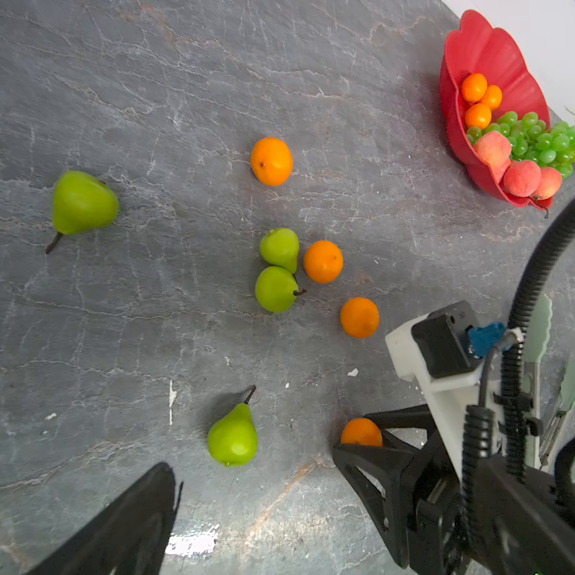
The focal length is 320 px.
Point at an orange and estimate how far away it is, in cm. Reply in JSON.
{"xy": [361, 430], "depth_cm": 25.2}
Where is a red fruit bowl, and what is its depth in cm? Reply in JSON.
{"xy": [481, 49], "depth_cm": 44.4}
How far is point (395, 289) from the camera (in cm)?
33.0
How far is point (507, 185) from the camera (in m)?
0.413
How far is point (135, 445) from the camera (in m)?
0.193
